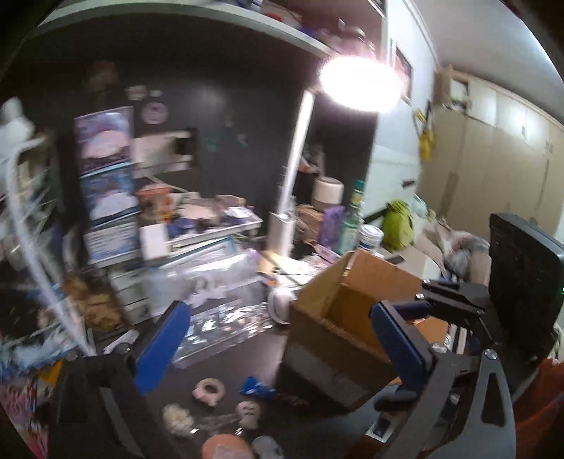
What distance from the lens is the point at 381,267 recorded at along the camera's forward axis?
1.114ft

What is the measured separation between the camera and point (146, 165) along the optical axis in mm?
401

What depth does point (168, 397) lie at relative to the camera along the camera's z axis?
235 millimetres

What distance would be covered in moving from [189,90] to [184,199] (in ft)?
0.86

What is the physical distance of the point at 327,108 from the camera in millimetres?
598

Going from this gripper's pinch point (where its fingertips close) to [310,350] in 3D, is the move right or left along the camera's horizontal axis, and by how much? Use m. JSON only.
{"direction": "right", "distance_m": 0.039}

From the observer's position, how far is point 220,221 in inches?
16.13

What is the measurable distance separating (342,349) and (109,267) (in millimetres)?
376

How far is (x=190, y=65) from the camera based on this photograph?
340 mm

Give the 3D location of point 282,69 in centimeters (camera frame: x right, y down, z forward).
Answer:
(0.5, -49.0, 48.6)

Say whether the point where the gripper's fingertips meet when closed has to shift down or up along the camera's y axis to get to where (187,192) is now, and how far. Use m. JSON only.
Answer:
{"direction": "up", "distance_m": 0.145}

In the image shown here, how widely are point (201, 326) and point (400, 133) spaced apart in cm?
164.7

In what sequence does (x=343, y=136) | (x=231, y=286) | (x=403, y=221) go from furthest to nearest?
(x=403, y=221)
(x=343, y=136)
(x=231, y=286)

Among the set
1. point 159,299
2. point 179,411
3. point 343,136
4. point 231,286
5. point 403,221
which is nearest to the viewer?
point 179,411

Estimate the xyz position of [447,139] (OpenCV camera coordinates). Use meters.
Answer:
(1.968, -1.172, 1.794)

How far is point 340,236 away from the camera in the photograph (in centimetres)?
59.9

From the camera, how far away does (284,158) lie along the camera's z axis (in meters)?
0.65

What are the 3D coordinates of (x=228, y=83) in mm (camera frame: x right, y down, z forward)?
(-129, -385, 426)

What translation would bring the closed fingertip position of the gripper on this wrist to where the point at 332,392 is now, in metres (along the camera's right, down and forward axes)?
(0.078, 0.198, 0.129)

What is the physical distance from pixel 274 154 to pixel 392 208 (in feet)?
2.87

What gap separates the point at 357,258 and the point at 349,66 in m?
0.34

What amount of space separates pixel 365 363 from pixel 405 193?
1.65 m

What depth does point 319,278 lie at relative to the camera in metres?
0.28

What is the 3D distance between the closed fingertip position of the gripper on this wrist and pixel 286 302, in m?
0.28

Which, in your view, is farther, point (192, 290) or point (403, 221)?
point (403, 221)

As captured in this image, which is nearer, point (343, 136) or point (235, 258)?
point (235, 258)

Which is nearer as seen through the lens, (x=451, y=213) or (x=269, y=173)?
(x=269, y=173)
